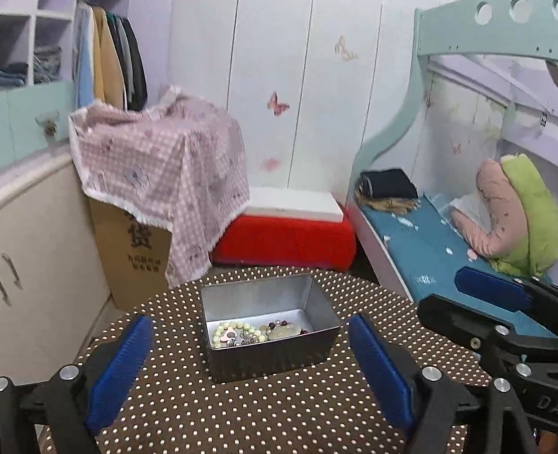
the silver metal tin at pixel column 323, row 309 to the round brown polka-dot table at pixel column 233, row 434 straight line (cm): 17.8
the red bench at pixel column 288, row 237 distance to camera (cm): 145.6
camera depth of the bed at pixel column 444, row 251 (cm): 117.0
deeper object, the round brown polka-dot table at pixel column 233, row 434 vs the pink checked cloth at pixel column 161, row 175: pink checked cloth
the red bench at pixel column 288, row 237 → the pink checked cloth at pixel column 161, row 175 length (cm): 80.1
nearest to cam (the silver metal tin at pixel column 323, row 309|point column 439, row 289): silver metal tin at pixel column 323, row 309
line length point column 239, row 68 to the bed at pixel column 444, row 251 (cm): 141.2
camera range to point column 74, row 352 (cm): 80.3
